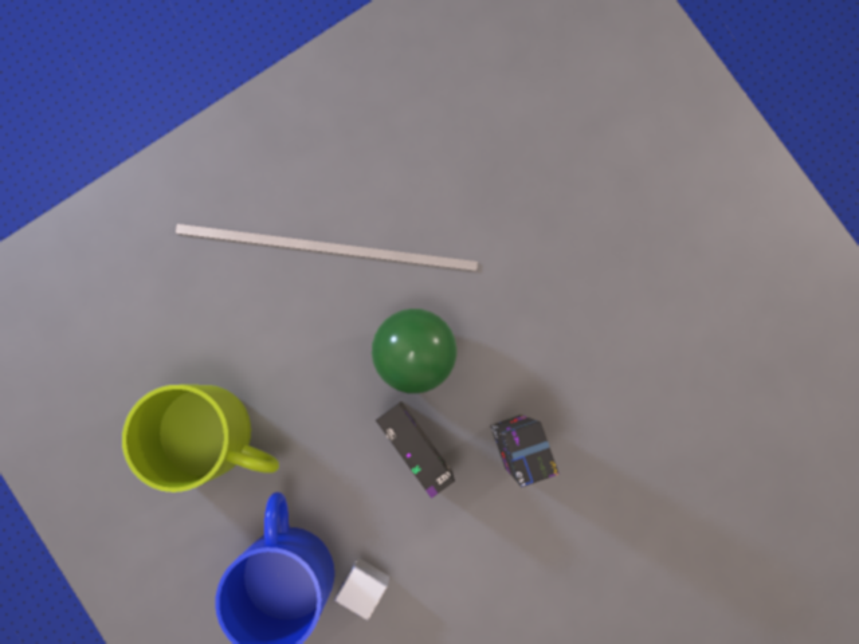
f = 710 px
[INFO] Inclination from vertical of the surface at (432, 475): 90°
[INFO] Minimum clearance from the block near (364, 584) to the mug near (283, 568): 0.6 centimetres
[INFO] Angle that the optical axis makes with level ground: 85°
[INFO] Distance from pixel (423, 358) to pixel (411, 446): 7.1 centimetres
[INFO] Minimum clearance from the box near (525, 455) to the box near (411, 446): 4.5 centimetres
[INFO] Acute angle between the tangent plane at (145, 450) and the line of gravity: 0°
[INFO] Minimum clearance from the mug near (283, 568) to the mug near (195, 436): 1.6 centimetres
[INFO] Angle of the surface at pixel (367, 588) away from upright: 90°
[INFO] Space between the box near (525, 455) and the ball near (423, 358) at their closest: 5.7 centimetres
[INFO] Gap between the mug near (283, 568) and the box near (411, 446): 10.0 centimetres
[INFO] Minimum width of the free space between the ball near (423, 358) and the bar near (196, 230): 5.1 centimetres
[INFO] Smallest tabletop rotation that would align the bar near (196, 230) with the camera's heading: 83°
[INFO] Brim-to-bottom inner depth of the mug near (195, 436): 6.9 centimetres
